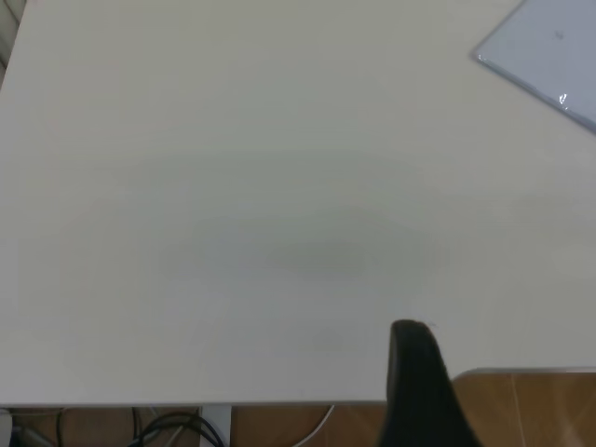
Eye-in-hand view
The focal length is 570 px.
Prompt: Quick one: depth of pixel [77, 133]? Reply in plain English.
Response: Close to 0.563 metres.

Prompt: For pixel [31, 200] and pixel [127, 372], which is farther from the camera? Reply in plain English.
Response: Pixel [31, 200] is further away.

Prompt: Range to pixel [454, 37]? Reply in plain English.
Response: About 0.610 metres from the camera.

Prompt: Checking: how far is pixel [307, 339] from my camera right now? Reply in plain English.
Response: 0.469 metres.

Prompt: For this image, determine the depth of pixel [263, 184]. Reply in plain English.
Response: About 0.535 metres.

Prompt: How far does pixel [202, 329] lie from the point of view of this shot? Reply in plain English.
Response: Pixel [202, 329] sits about 0.474 metres away.

